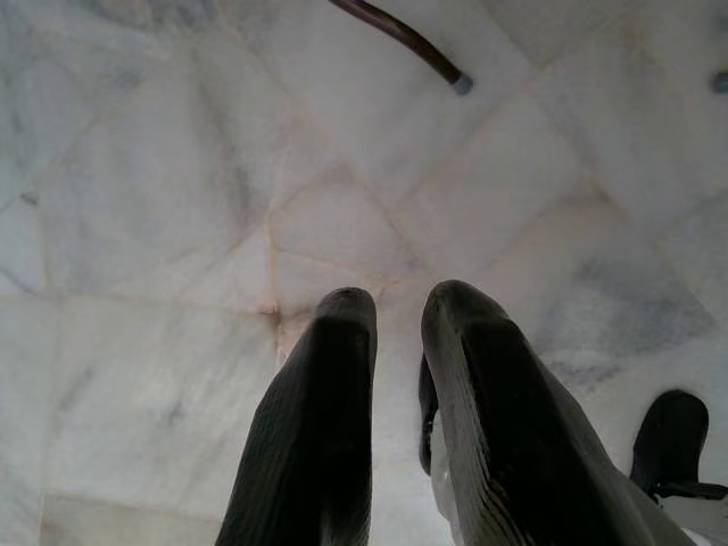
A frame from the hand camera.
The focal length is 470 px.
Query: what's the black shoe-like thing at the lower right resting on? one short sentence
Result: It's resting on the pale marble floor.
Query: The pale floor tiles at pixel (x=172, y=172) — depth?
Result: The depth is 29.0 inches.
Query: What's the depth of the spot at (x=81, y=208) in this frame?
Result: Somewhere near 30.4 inches.
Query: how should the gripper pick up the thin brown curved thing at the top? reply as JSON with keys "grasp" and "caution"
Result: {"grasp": "if it's loose, close the fingers across its narrow width, away from the tip", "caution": "check whether it's attached to something out of frame before lifting"}
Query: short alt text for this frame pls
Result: Dark gripper fingers above a pale marble floor
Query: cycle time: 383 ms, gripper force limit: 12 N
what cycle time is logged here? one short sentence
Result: The logged cycle time is 383 ms.
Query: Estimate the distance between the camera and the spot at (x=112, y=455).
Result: About 28.7 inches from the camera.
